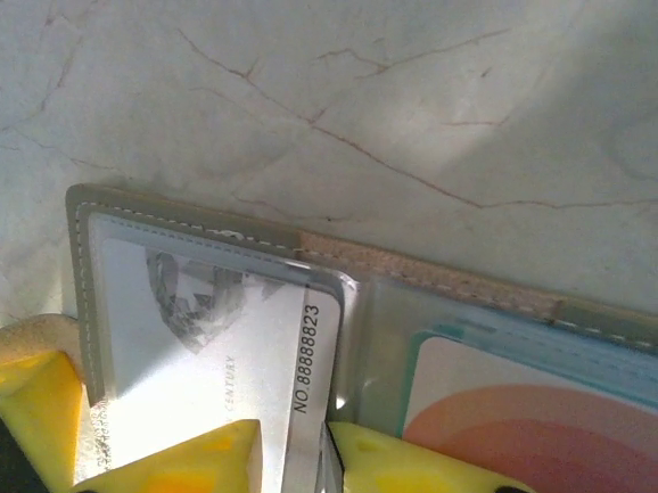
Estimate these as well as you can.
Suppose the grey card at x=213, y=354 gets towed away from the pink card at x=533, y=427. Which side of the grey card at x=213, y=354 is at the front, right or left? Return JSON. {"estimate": "left"}
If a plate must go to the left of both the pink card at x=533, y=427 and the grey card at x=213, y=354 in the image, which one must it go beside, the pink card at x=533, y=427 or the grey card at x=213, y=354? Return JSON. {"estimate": "the grey card"}
